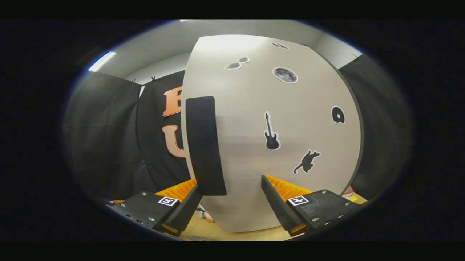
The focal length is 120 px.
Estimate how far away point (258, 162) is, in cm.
15.9
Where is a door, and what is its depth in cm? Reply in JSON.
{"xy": [276, 109], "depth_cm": 16.5}
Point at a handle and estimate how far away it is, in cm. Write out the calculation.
Pixel: (205, 145)
Endpoints: (188, 149), (218, 145)
Span in the image = √((218 - 188)² + (149 - 145)²) = 30 px
Physical span ≈ 3.3 cm
Depth = focal length · physical span / span in the image = 120 · 3.3 / 30 = 13.2 cm
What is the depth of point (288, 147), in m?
0.161
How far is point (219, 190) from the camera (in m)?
0.121
